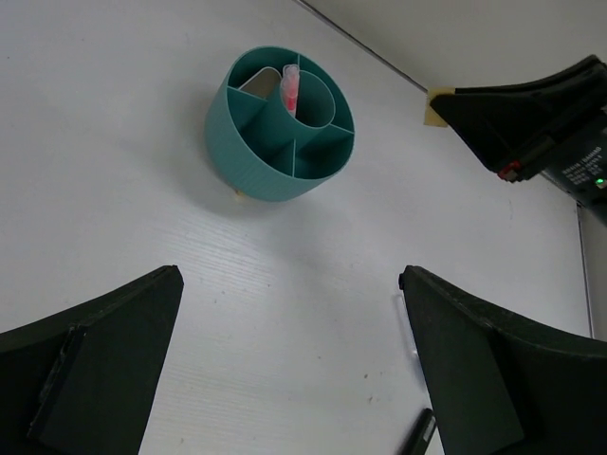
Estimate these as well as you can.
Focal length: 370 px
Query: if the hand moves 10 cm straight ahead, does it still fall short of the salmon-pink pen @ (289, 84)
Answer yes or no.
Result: yes
